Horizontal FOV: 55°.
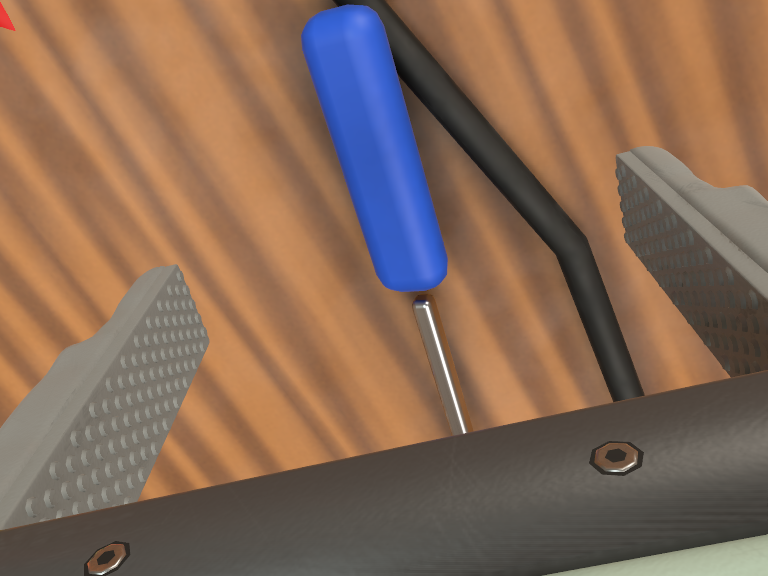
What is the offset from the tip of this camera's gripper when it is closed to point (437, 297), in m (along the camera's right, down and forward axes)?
(0.019, 0.013, 0.127)

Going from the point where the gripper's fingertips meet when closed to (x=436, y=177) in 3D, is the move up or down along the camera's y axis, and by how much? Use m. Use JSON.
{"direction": "up", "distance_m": 0.035}

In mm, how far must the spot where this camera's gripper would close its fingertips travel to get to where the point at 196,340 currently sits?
57

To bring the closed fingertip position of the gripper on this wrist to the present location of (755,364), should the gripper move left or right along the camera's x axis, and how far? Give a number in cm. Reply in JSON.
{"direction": "right", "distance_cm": 5.3}

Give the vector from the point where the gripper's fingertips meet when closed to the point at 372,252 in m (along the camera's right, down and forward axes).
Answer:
(-0.009, -0.005, 0.097)

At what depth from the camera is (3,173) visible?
29.2cm

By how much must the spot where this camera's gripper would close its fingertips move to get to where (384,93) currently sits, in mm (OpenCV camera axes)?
(-4, -57, 62)

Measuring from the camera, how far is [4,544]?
8.0 cm

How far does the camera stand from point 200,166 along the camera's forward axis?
289 mm

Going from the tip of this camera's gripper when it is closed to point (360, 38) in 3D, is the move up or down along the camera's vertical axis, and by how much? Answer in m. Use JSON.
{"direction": "up", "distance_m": 0.072}

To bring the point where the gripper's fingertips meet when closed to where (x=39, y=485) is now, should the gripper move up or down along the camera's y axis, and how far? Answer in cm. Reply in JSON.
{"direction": "down", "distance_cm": 3.9}

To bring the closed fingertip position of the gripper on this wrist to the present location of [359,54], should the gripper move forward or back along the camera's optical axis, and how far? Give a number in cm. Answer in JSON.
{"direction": "forward", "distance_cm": 5.5}

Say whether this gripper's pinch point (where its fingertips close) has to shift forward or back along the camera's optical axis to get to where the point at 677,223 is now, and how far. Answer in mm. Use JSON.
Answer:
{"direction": "back", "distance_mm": 49}

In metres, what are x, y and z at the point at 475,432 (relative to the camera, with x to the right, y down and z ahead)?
(0.009, 0.015, 0.076)

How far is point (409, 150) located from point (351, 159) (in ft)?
0.07

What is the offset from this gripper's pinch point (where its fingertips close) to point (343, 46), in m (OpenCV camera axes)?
(-0.017, -0.070, 0.054)

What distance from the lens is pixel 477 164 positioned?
28.1 centimetres

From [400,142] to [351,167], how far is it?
0.068 ft

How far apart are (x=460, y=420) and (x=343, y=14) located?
0.17m

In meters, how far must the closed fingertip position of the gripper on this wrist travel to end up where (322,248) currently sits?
0.12
